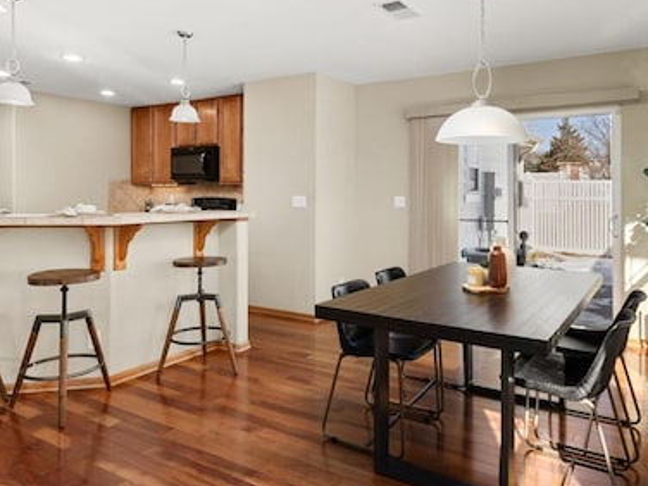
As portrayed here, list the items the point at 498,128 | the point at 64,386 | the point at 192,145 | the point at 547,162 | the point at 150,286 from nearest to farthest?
1. the point at 498,128
2. the point at 64,386
3. the point at 150,286
4. the point at 547,162
5. the point at 192,145

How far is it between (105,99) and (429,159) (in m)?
4.24

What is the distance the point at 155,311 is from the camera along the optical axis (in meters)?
3.88

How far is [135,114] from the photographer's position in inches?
277

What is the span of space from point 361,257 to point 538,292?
3105 millimetres

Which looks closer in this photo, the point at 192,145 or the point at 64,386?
the point at 64,386

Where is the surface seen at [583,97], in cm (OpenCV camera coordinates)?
(222, -125, 414)

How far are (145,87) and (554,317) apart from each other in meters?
5.15

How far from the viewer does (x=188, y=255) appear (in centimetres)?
413

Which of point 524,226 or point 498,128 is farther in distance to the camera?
point 524,226

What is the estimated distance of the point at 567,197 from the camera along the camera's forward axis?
4520mm

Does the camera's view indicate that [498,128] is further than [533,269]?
No

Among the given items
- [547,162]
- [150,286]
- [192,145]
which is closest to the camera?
[150,286]

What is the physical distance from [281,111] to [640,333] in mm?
3915

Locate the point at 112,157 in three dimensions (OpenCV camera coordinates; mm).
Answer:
(-2821, -1172, 7018)

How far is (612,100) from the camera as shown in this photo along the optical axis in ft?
13.2

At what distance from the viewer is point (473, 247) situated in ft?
16.7

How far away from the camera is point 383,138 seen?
542cm

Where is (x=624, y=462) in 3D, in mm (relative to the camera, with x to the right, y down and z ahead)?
(1422, 1029, 2401)

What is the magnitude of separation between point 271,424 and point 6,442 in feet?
4.40

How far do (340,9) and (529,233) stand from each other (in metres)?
2.78

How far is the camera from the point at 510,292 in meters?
2.72

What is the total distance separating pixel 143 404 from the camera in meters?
3.28
